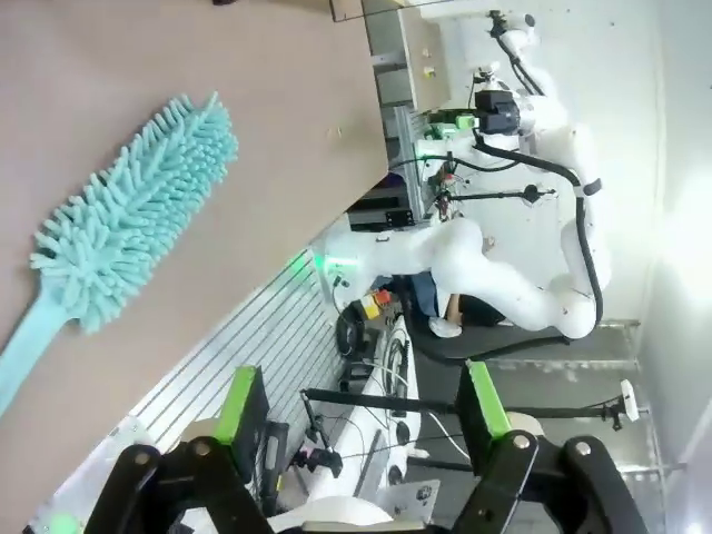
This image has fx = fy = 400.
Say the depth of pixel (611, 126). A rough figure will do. 213cm
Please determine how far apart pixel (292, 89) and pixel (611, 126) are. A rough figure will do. 235cm
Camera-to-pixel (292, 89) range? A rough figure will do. 81cm
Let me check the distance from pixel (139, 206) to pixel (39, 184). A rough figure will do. 12cm
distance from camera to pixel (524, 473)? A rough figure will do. 8cm
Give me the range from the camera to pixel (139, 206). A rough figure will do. 39cm
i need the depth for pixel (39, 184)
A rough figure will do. 28cm
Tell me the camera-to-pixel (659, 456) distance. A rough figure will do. 174cm
